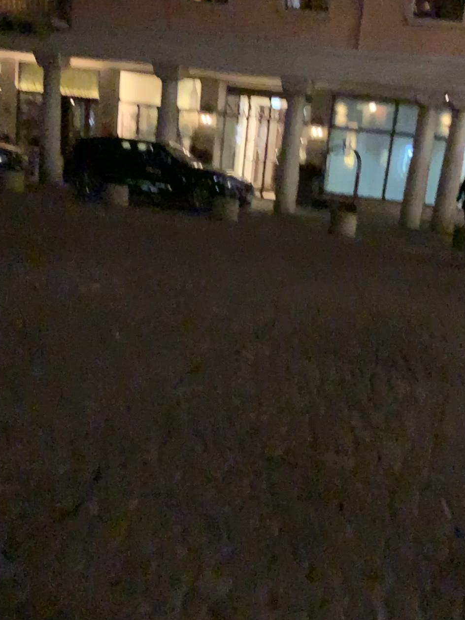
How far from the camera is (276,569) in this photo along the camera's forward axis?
7.23 feet

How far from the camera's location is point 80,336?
14.4 feet

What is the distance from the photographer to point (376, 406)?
3.90 m

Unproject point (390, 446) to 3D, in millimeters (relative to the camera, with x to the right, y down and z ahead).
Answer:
(684, 591, 3329)

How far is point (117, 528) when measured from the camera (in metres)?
2.33

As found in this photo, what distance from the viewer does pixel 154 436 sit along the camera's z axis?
3126 mm

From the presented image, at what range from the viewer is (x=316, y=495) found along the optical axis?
2748 millimetres

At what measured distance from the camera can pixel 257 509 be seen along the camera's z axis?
2.58m

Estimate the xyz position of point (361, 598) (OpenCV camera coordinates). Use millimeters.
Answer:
(353, 792, 2092)

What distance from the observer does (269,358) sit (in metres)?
4.51

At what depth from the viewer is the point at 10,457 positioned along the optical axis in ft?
9.01

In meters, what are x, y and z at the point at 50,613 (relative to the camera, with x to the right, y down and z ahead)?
(-0.44, 0.73, 1.88)
